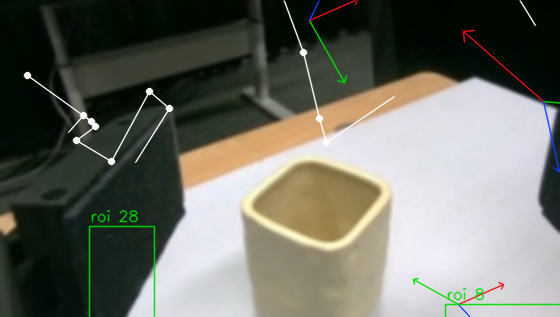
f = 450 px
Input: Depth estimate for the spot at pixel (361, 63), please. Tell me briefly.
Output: About 2.48m.
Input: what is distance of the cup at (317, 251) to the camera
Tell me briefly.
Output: 0.26m or so.
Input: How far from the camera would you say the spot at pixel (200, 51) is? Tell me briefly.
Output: I'd say 1.91m.
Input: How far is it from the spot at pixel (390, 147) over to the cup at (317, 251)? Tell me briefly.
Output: About 0.32m apart.
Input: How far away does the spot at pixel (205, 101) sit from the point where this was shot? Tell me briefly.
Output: Approximately 2.24m.
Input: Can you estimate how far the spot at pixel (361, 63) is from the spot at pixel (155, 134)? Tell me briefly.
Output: It comes to 2.49m.
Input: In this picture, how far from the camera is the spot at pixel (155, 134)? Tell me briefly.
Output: It's about 0.09m away.
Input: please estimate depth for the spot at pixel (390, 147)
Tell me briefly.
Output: I'd estimate 0.55m.
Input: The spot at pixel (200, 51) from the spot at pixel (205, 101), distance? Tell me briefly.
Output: Around 0.37m.
